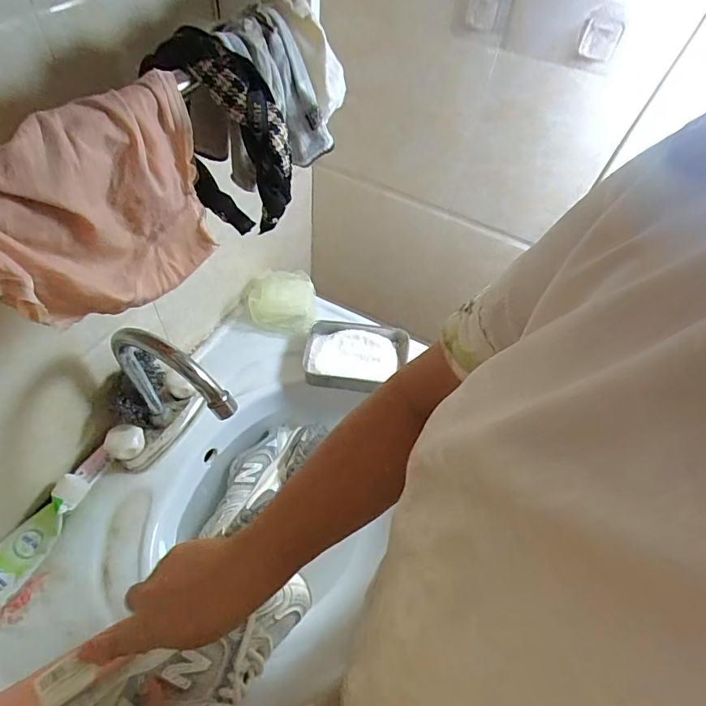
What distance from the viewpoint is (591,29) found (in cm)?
45.7

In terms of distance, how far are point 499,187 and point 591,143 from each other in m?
0.12

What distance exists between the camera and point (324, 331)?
0.69 m

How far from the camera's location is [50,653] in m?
0.46

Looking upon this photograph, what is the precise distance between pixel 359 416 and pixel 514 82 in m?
0.43

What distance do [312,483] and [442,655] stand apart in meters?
0.18

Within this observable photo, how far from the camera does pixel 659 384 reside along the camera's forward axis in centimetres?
14.5

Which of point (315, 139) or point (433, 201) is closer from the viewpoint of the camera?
point (315, 139)

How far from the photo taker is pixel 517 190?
1.985 feet

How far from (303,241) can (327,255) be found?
0.05 meters

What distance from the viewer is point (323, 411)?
0.69 meters

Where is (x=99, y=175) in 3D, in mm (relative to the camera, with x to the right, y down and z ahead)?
(-158, -111, 289)

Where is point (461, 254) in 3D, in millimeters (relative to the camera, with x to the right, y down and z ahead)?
(173, -157, 740)

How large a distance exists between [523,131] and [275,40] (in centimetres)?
32.3

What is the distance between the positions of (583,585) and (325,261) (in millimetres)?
786

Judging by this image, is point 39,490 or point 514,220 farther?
point 514,220

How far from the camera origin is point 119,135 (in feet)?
0.95

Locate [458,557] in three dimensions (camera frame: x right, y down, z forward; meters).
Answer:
(0.043, 0.085, 0.192)

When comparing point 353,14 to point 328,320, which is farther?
point 328,320

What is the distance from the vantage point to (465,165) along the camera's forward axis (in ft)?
2.07

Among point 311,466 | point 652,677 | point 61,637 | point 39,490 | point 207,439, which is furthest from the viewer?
point 207,439

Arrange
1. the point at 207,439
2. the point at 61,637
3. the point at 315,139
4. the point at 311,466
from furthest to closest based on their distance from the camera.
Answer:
the point at 207,439
the point at 61,637
the point at 315,139
the point at 311,466

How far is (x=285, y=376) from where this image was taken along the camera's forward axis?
67.0 cm
